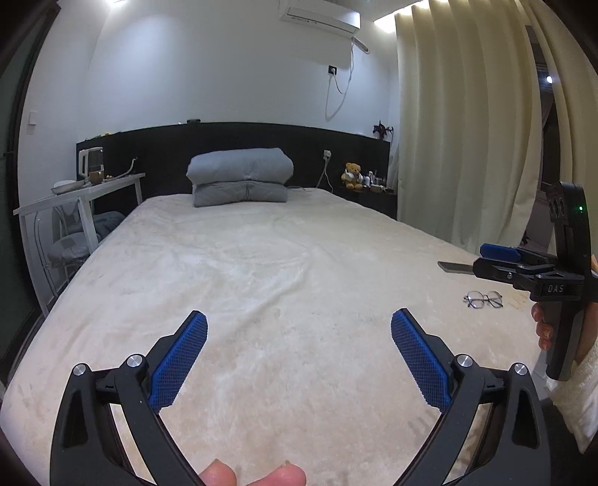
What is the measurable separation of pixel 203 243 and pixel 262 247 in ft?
0.683

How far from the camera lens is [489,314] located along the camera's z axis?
40.6 cm

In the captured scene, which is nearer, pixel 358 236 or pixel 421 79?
pixel 358 236

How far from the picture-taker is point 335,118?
194.0 centimetres

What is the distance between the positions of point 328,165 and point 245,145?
2.543ft

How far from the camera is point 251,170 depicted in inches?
53.83

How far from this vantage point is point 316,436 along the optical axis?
203mm

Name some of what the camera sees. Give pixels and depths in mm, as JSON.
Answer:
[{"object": "bed", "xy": [284, 284], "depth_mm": 504}]

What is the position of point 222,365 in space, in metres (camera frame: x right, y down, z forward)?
(-0.114, 0.168, 0.294)

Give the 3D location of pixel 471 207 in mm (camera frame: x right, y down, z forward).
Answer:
(1170, -294, 1243)

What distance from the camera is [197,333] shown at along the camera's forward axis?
0.100 metres

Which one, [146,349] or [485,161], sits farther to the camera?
[485,161]

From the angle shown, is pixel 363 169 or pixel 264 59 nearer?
pixel 264 59

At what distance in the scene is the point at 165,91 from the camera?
1.286 m

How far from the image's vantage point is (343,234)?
2.903ft

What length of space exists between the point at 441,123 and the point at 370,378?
6.123ft

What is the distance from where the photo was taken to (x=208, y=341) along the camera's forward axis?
331 mm

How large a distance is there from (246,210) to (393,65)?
241.1 cm
